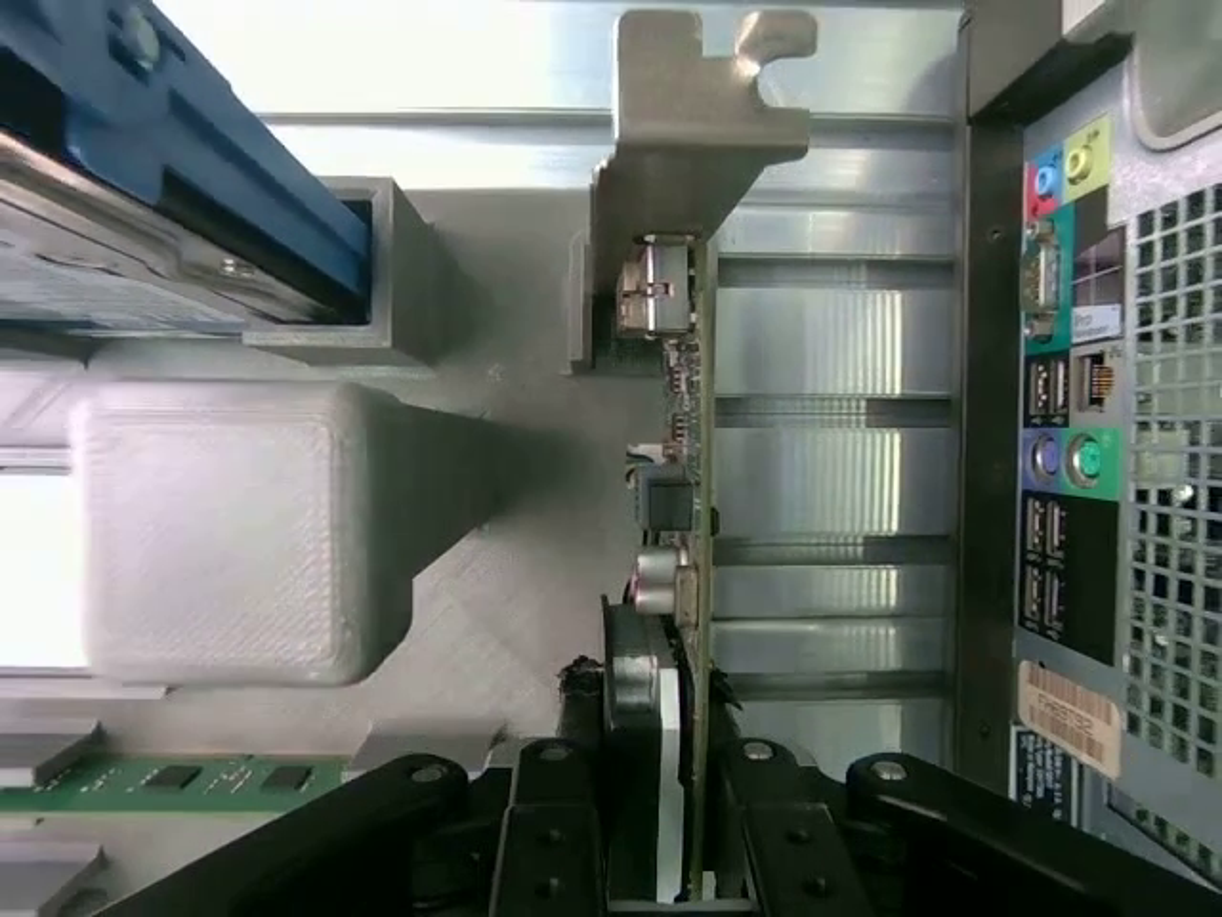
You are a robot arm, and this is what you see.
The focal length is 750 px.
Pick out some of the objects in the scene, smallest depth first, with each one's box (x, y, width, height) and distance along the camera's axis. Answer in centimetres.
1. white plastic box: [71, 382, 422, 304], 6.5 cm
2. blue metal device: [0, 0, 370, 323], 7.8 cm

